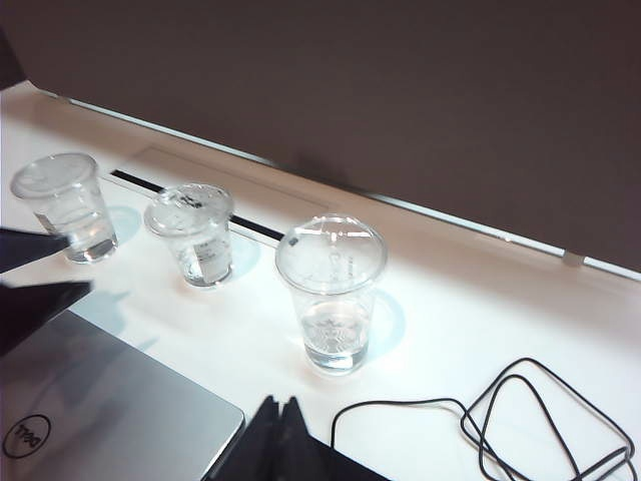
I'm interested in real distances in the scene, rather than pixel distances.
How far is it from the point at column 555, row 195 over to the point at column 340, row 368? 11.9 inches
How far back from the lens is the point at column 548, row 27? 16.0 inches
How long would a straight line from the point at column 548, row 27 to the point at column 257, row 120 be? 16.1 inches
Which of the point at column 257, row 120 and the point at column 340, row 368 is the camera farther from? The point at column 257, row 120
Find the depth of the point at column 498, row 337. 19.1 inches
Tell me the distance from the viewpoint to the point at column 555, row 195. 19.9 inches
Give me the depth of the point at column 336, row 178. 26.7 inches
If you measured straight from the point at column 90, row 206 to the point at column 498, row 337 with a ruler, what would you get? 19.6 inches
